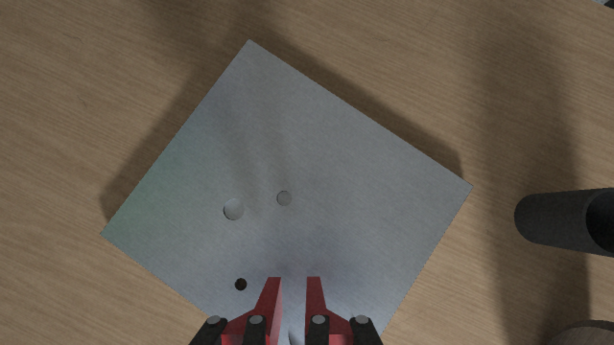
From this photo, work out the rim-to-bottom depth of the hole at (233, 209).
0.3 cm
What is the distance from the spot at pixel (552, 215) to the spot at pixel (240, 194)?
16.5 cm
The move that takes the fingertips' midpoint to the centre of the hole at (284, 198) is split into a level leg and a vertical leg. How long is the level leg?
4.7 cm
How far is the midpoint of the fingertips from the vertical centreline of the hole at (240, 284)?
3.1 cm
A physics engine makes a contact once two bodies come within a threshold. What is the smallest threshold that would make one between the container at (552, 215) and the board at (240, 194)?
3.2 cm
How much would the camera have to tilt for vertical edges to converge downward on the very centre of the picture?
7 degrees
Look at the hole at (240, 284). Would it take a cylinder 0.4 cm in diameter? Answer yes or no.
yes
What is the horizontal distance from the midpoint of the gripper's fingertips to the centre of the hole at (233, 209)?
5.4 cm
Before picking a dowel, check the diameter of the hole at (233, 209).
1.2 cm
